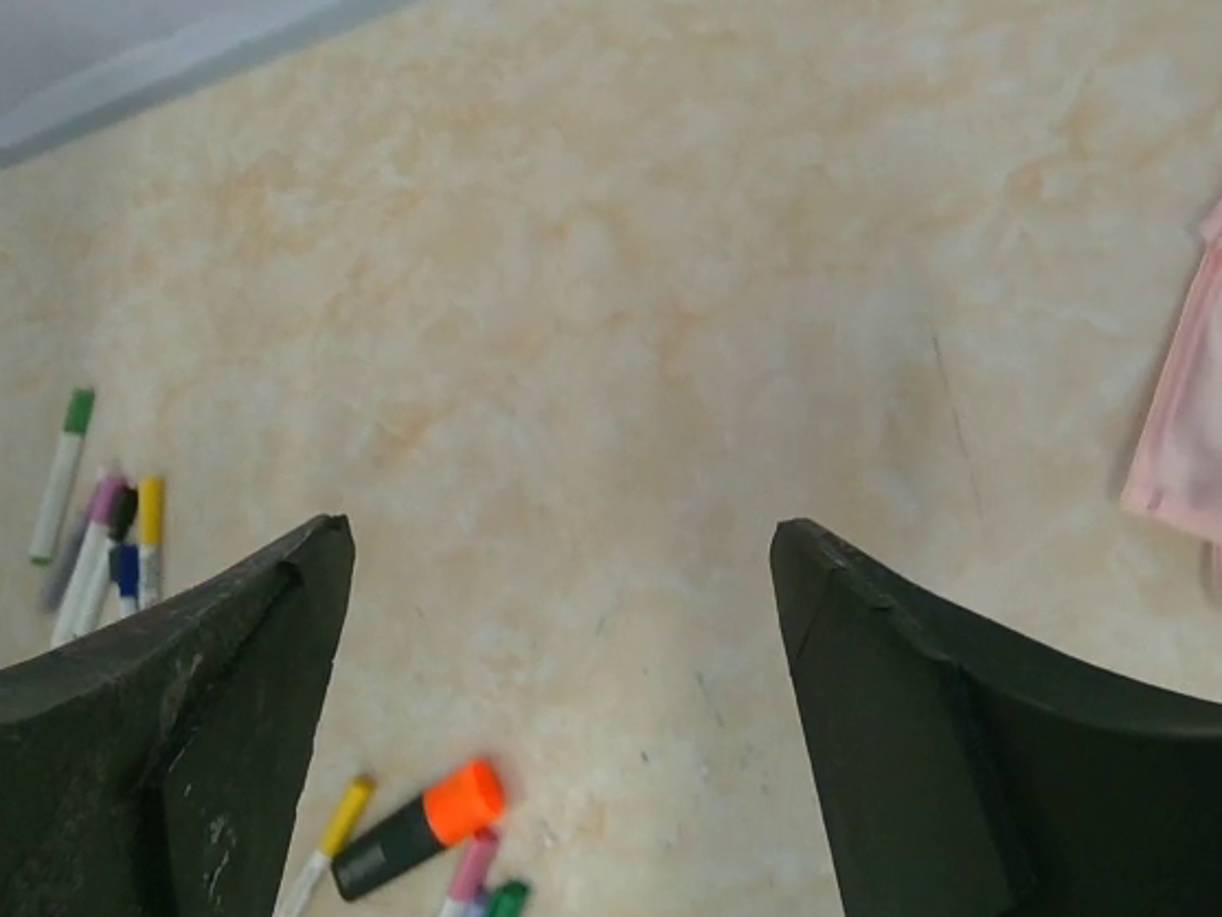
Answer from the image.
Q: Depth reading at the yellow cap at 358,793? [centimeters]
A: ~41.9 cm
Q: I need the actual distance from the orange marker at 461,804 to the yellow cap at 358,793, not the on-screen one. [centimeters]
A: ~7.0 cm
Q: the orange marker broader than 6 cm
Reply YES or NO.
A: NO
